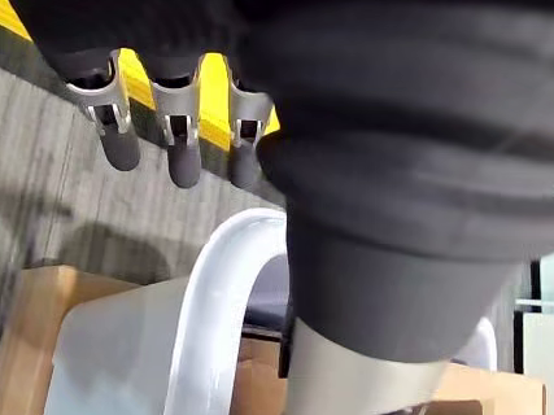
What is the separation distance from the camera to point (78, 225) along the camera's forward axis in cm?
58.2

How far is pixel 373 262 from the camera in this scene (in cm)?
6.7

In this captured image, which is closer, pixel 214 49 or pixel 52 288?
pixel 214 49

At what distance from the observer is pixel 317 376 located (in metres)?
0.087

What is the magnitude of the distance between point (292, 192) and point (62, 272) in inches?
18.41

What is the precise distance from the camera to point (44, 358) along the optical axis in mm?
441

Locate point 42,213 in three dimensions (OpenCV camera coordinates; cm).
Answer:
(-33.5, 0.9, 54.9)

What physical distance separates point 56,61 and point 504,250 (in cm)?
10.9

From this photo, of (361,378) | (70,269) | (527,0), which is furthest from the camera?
(70,269)

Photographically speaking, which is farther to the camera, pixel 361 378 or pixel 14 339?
pixel 14 339

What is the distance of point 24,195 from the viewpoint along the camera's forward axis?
53.7cm

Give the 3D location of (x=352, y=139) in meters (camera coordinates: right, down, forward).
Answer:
(0.011, -0.010, 0.061)

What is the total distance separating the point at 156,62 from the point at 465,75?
0.092 meters

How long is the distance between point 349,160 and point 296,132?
0.011 metres

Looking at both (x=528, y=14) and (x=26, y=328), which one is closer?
(x=528, y=14)

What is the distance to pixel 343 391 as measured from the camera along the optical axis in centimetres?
8.4

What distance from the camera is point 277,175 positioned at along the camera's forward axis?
72mm

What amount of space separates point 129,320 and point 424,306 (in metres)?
0.295

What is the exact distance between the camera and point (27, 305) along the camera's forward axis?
20.36 inches

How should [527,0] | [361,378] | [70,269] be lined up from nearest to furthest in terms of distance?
[527,0] < [361,378] < [70,269]

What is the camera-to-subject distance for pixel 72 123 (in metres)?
0.596

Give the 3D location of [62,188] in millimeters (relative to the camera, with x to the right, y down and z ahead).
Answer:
(-318, -27, 574)
